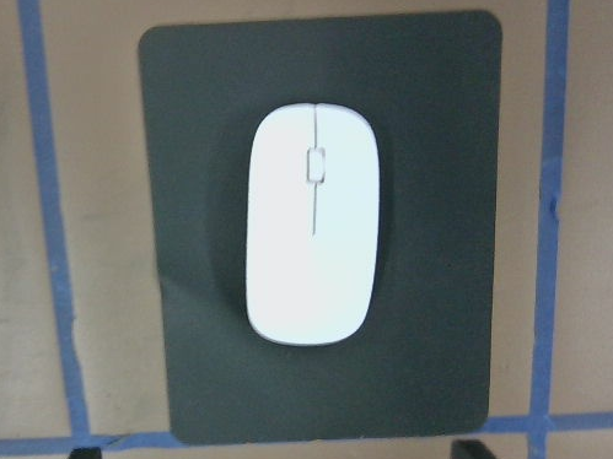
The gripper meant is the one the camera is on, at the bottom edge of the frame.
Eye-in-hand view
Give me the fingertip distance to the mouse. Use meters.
0.113
